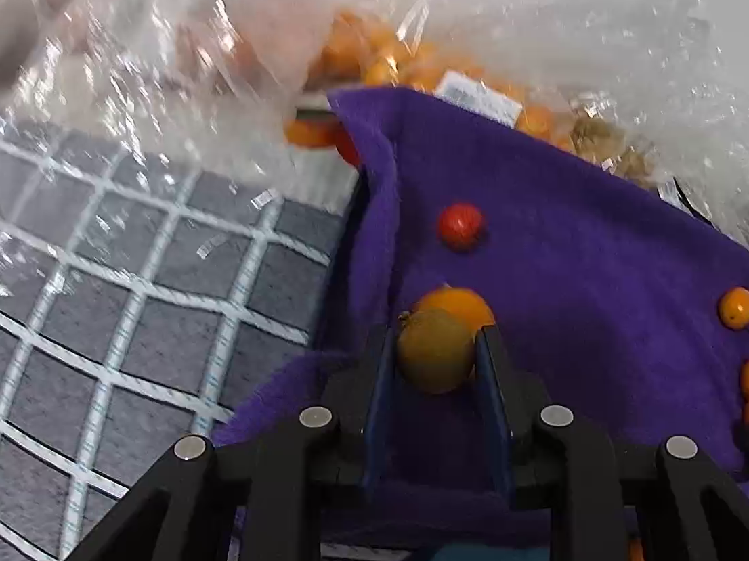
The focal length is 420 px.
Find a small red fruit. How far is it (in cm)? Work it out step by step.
Location: (461, 226)
Edge pixels: (444, 244), (476, 207)
Size in the image = √((476 − 444)² + (244 − 207)²) = 49 px
True size ≈ 2.3 cm
Depth = focal length × true size ÷ size in the image = 420 × 2.3 ÷ 49 = 19.7 cm
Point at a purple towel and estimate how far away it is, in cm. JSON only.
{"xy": [576, 250], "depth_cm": 24.5}
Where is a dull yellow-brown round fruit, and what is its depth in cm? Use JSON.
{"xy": [435, 352], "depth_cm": 11.1}
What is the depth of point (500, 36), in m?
0.288
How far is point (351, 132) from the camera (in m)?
0.185
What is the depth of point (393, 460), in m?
0.127
